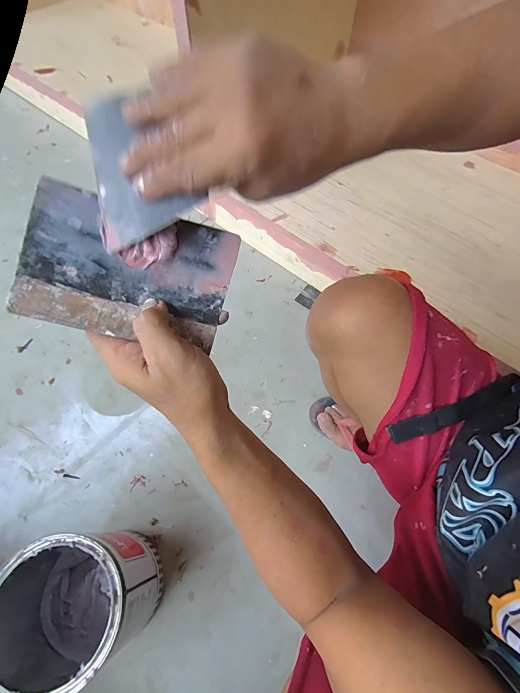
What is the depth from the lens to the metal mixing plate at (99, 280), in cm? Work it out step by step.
Edge pixels: (22, 241), (227, 294)
Real size parallel to the image plane ≈ 15.0 cm
Apparent size = √((227 − 22)² + (294 − 241)²) = 212 px
Focal length ≈ 320 px
Depth = focal length × real size ÷ apparent size = 320 × 15.0 ÷ 212 = 22.6 cm
